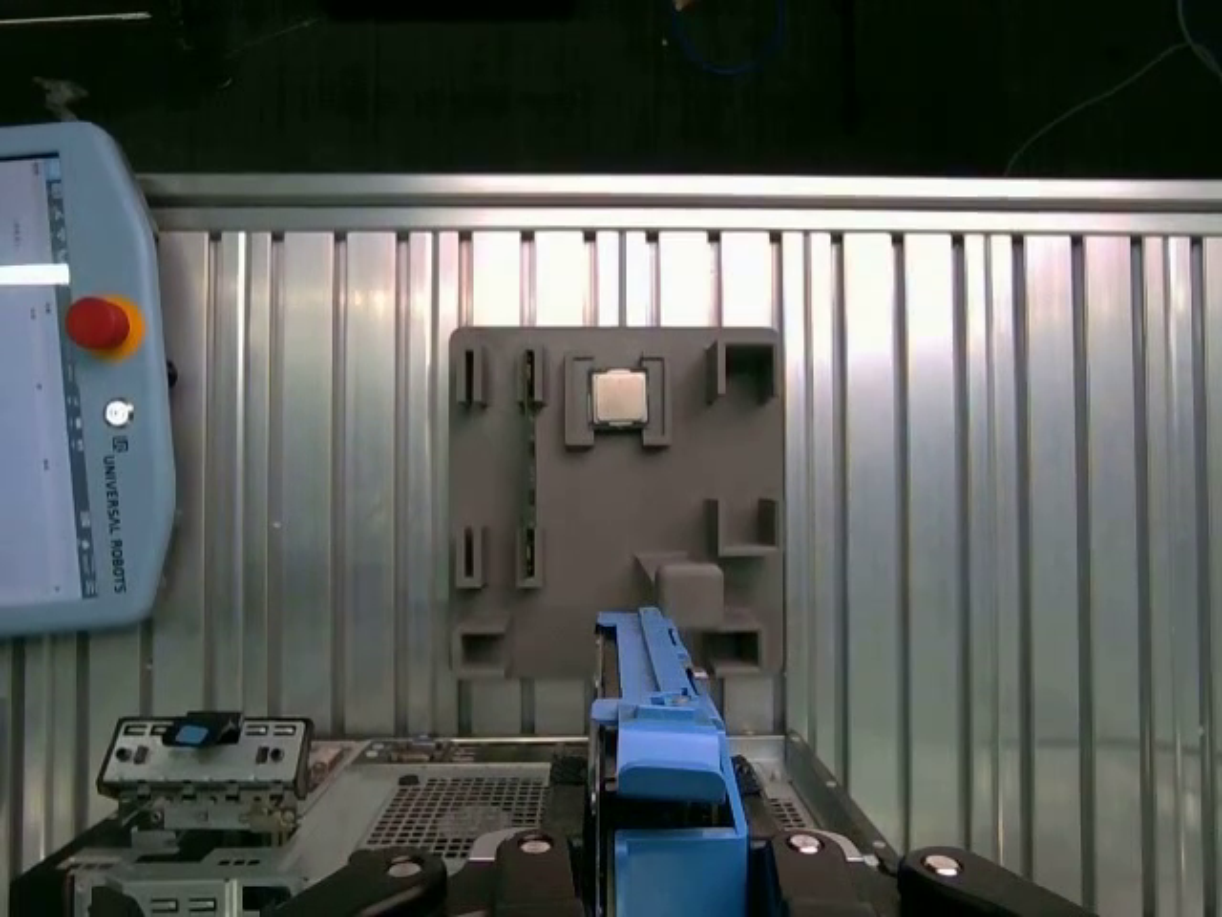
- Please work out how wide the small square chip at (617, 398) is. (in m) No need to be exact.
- 0.03 metres
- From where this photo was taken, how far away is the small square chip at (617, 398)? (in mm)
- 457 millimetres
